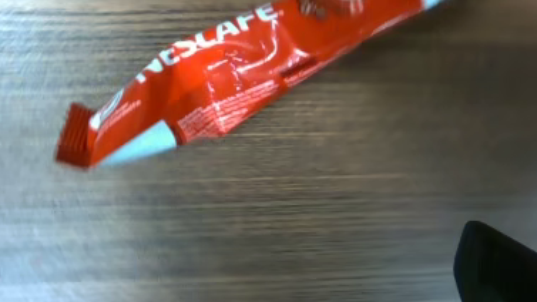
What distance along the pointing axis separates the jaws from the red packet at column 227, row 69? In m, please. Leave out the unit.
0.054
